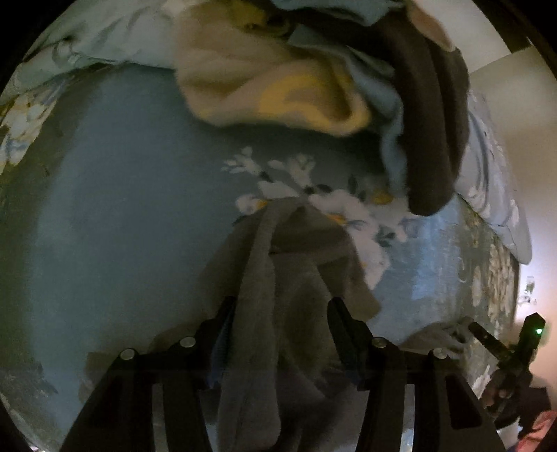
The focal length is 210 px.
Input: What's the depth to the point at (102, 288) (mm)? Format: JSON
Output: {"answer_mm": 126}
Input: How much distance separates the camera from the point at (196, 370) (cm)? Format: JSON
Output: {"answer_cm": 6.6}
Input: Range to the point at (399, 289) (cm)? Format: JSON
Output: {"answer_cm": 22.1}
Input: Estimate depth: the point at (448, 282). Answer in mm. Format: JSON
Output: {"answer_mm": 261}
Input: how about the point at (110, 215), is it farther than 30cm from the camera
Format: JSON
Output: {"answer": false}
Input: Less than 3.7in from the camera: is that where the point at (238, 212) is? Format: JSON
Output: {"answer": false}
